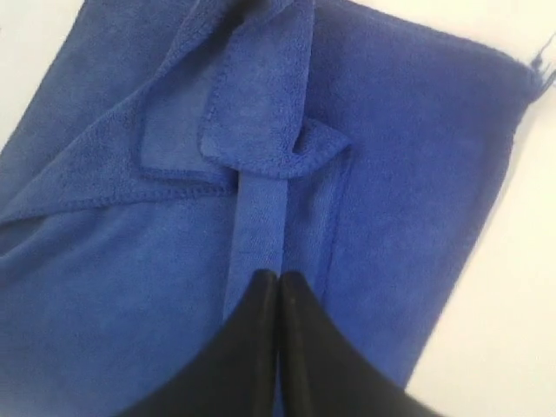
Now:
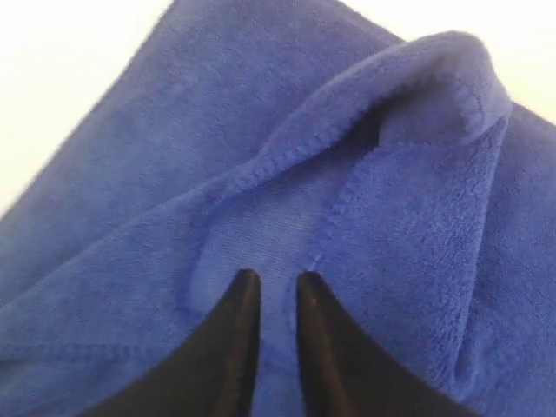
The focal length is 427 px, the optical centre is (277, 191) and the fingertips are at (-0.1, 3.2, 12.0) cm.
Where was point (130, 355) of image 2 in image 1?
[110, 202]
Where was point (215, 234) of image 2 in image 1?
[152, 118]
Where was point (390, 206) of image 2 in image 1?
[249, 67]
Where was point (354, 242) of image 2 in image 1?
[232, 96]
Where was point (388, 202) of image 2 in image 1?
[248, 66]
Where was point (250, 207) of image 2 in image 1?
[172, 95]
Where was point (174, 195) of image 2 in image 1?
[120, 100]
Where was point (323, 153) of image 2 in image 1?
[203, 43]
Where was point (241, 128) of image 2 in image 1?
[159, 48]
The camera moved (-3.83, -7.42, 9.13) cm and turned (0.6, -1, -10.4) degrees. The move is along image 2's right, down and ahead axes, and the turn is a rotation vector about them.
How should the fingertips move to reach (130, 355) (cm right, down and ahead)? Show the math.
In image 1: (110, 202)
Lens distortion: small
With the camera's turn undone = (110, 202) rotated by (-0.6, 1, 10.4) degrees = (119, 177)
Shift in y = 177 - 355 = -178 px
Pixels from centre = 177 - 191 = -14 px
Depth = (focal length * move down - pixels from centre * move ahead) / shift = (427 * (-7.42) - (-14) * 9.13) / (-178) = (-3168.34 - (-127.82)) / (-178) = -3040.52 / (-178) = 17.1 cm
Right of the camera = (x - centre x) * depth / focal length = (130 - 277) * 17.1 / 427 = -5.9 cm
Down from the camera = (y - centre y) * depth / focal length = (355 - 191) * 17.1 / 427 = 6.6 cm
From the fingertips = (right, down, depth) - fingertips = (-5.9, 6.6, 17.1) - (-0.1, 3.2, 12.0) = (-5.8, 3.4, 5.1) cm
Between the fingers? no
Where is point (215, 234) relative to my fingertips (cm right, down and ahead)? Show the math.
In image 1: (152, 118)
Lens distortion: small
With the camera's turn undone = (152, 118) rotated by (-0.6, 1, 10.4) degrees = (175, 102)
Shift in y = 102 - 234 = -132 px
Pixels from centre = 102 - 191 = -89 px
Depth = (focal length * move down - pixels from centre * move ahead) / shift = (427 * (-7.42) - (-89) * 9.13) / (-132) = (-3168.34 - (-812.57)) / (-132) = -2355.77 / (-132) = 17.8 cm
Right of the camera = (x - centre x) * depth / focal length = (215 - 277) * 17.8 / 427 = -2.6 cm
Down from the camera = (y - centre y) * depth / focal length = (234 - 191) * 17.8 / 427 = 1.8 cm
From the fingertips = (right, down, depth) - fingertips = (-2.6, 1.8, 17.8) - (-0.1, 3.2, 12.0) = (-2.5, -1.4, 5.8) cm
Between the fingers? no
